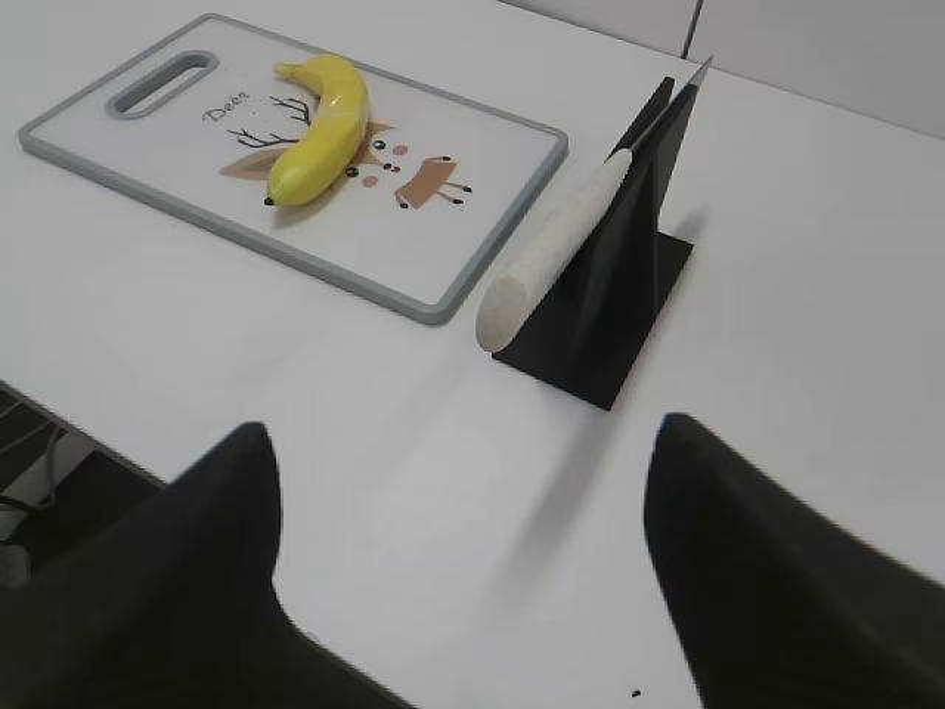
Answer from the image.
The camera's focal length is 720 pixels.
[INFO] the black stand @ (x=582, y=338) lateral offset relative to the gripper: right: 2.8 inches
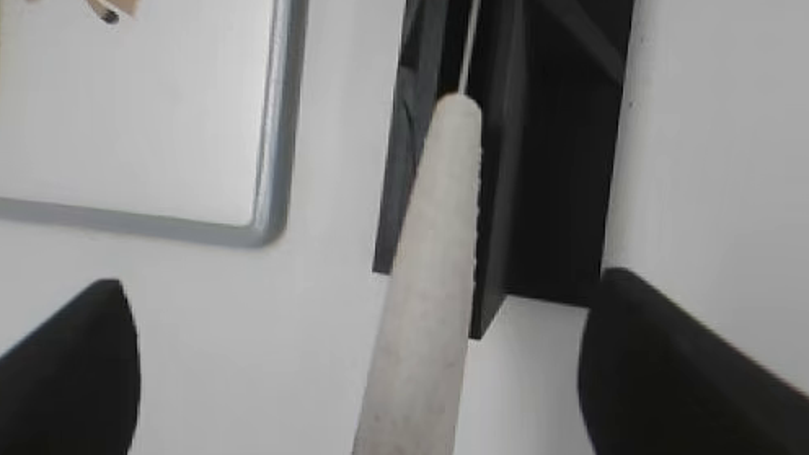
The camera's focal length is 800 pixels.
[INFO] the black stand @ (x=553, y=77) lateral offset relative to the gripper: right: 2.6 inches
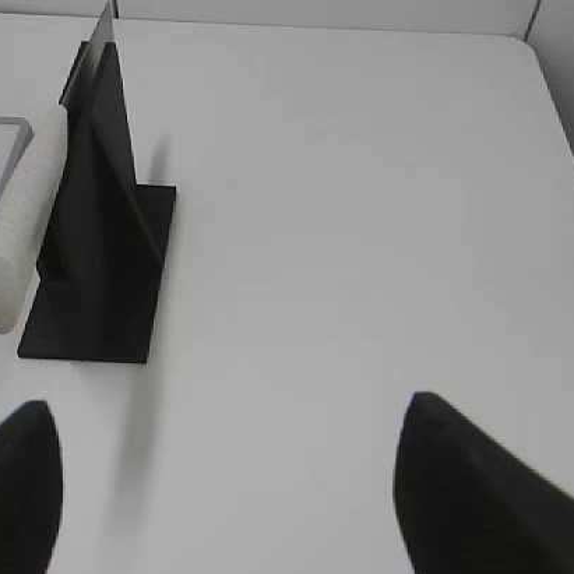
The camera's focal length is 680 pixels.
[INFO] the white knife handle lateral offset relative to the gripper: left: 3.4 inches
